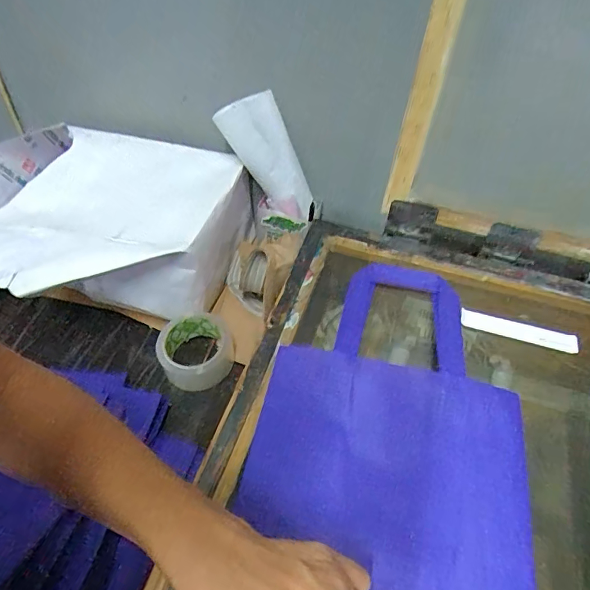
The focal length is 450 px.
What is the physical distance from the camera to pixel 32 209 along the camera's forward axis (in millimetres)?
646

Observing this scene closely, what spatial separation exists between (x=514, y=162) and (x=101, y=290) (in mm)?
536

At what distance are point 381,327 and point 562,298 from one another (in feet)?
0.728

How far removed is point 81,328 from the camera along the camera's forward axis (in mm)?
668

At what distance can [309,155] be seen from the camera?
0.673 metres

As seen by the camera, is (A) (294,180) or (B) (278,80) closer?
(B) (278,80)

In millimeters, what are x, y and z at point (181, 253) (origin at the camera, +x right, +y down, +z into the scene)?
(-143, -52, 571)

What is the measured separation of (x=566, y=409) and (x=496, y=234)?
244 millimetres

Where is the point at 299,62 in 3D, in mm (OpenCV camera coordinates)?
(6, -275, 532)

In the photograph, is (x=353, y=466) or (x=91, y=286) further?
(x=91, y=286)

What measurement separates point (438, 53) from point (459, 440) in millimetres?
333

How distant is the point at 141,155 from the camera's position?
0.710 m

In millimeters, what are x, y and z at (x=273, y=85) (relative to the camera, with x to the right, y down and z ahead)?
(-28, -279, 602)

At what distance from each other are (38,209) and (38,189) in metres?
0.039

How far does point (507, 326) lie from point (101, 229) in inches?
20.33

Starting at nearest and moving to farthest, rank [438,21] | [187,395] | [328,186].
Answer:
[438,21] → [187,395] → [328,186]

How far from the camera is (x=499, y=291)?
0.562 metres

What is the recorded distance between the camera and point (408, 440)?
41.9 centimetres

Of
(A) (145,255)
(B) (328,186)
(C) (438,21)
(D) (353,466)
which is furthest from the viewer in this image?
(B) (328,186)

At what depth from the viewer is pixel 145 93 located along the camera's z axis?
70.0 centimetres

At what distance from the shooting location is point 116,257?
0.559 meters

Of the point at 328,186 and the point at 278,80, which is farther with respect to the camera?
the point at 328,186

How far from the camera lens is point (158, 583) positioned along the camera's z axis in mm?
331
